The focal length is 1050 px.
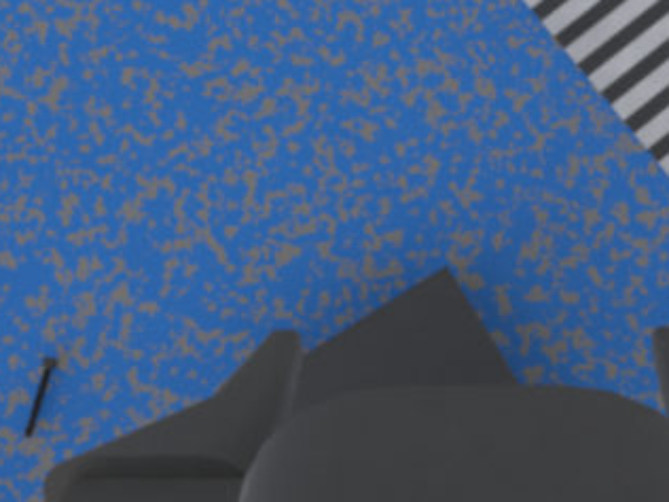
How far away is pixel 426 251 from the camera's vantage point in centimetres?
37.2

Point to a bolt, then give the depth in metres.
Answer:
(41,395), 0.384 metres

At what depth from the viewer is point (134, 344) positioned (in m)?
0.384

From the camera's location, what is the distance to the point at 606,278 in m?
0.364

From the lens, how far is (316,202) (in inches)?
14.87

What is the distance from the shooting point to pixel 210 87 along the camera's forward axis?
38.5cm
